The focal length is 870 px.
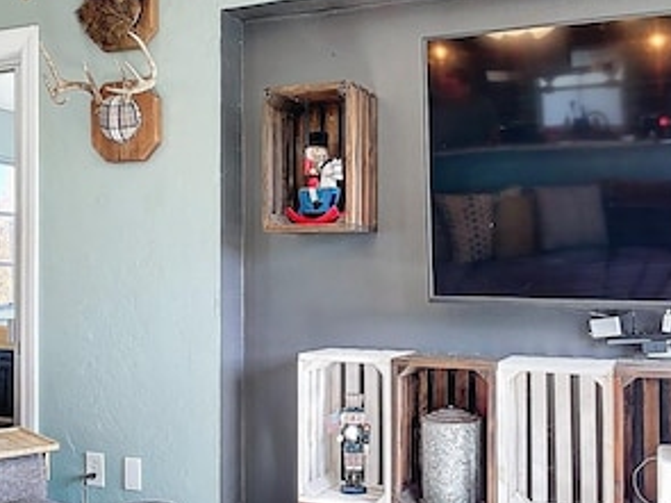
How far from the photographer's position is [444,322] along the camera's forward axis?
110 inches

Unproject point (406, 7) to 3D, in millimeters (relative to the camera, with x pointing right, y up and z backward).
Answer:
(228, 795, -2865)

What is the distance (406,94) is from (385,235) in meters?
0.46

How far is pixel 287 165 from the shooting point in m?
2.95

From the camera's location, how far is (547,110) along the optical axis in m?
2.42

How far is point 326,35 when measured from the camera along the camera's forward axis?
2.98 metres

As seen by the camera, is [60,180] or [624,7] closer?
[624,7]

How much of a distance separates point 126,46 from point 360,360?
4.60ft

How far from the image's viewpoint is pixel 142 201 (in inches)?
120

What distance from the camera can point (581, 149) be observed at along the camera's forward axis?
7.86 feet

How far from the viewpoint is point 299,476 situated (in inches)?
106

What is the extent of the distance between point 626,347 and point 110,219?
179 centimetres

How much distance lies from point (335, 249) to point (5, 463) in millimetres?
1244

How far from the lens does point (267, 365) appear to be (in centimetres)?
306

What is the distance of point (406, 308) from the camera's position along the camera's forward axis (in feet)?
9.33

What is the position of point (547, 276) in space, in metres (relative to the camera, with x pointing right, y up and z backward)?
(0.59, -0.07, -2.46)

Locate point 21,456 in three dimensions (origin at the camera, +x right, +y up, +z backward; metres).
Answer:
(-0.96, -0.63, -2.61)

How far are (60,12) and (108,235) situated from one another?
2.80 feet

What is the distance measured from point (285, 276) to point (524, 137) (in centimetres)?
99

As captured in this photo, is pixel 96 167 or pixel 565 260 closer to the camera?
pixel 565 260

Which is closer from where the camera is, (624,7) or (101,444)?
(624,7)
